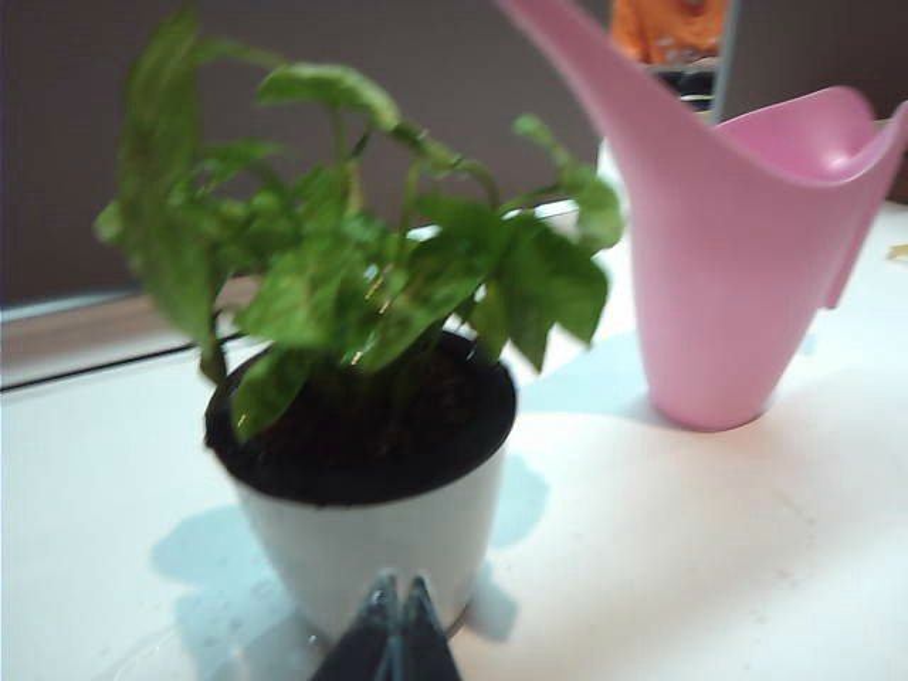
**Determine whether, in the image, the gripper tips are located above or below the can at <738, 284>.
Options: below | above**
below

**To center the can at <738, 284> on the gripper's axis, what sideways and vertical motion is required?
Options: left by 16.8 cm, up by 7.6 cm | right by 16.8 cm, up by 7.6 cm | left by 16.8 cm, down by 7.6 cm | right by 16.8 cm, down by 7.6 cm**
right by 16.8 cm, down by 7.6 cm

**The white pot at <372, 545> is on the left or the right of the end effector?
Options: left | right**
left

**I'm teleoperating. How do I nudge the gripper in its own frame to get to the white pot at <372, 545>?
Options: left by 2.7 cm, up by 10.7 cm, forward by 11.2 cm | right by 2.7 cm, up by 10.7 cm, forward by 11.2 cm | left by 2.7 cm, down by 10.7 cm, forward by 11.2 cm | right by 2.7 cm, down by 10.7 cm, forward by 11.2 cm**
left by 2.7 cm, down by 10.7 cm, forward by 11.2 cm

